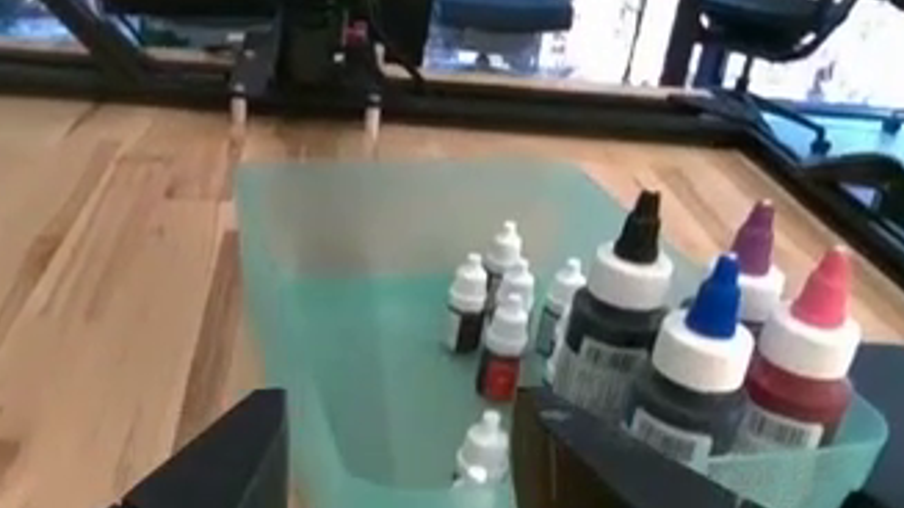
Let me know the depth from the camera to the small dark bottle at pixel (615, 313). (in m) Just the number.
0.316

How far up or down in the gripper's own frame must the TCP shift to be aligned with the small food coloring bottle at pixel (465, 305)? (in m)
0.107 down

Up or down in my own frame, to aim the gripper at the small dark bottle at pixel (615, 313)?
down

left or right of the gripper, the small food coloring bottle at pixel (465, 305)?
right

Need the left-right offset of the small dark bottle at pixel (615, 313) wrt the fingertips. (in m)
0.091 right

